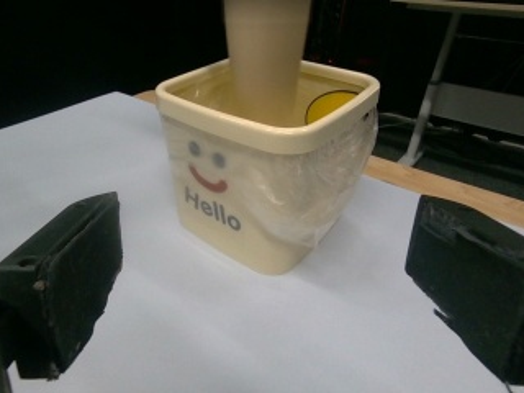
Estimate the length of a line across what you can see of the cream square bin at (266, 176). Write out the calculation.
Physical size ≈ 17.0 cm
Edge pixels: (171, 166), (362, 170)
Size in the image = √((362 - 171)² + (170 - 166)²) = 191 px
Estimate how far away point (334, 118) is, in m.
0.256
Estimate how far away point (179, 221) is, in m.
0.392
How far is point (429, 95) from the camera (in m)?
1.683
